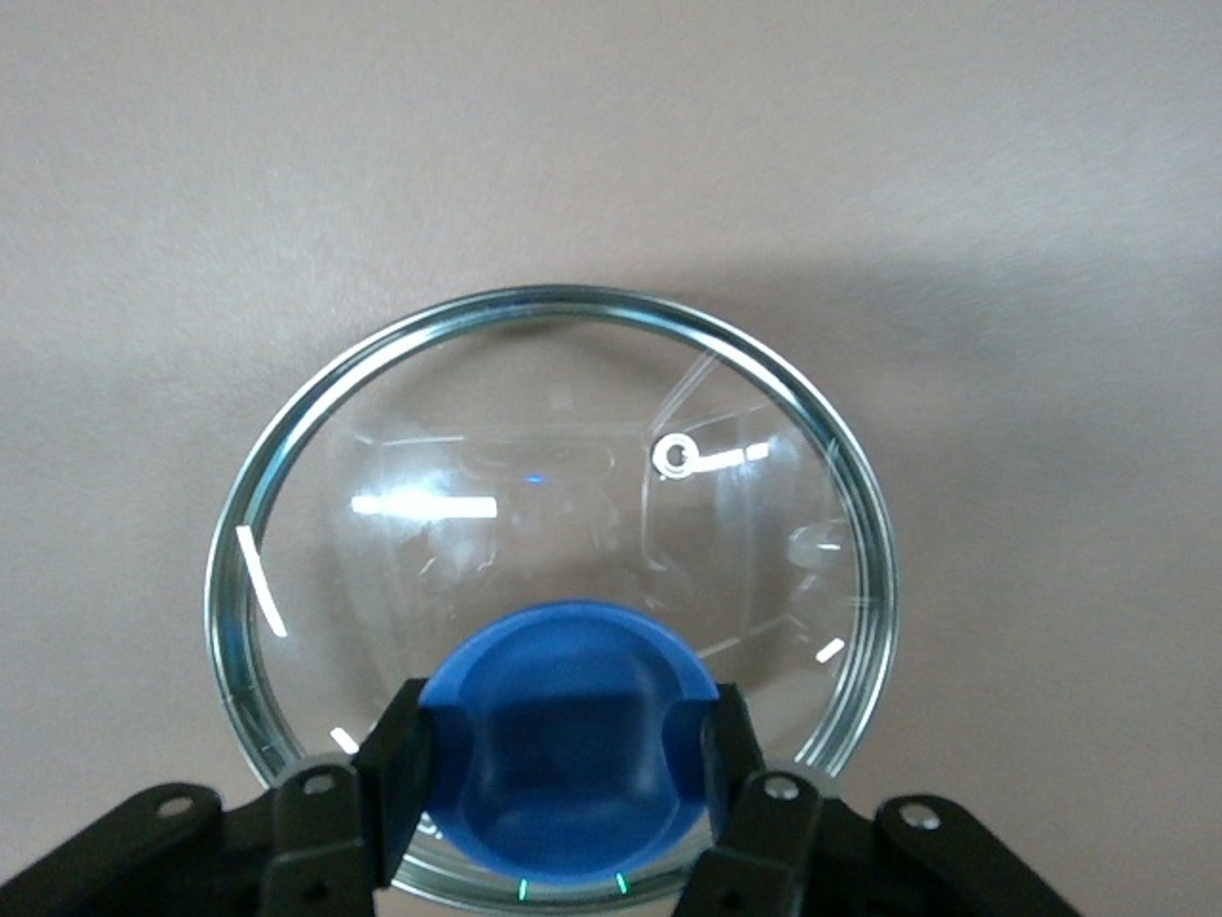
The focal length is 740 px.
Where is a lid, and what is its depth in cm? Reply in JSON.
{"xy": [527, 447], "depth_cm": 20.7}
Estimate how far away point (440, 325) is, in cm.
18.4
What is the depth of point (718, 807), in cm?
12.6
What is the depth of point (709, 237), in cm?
20.5
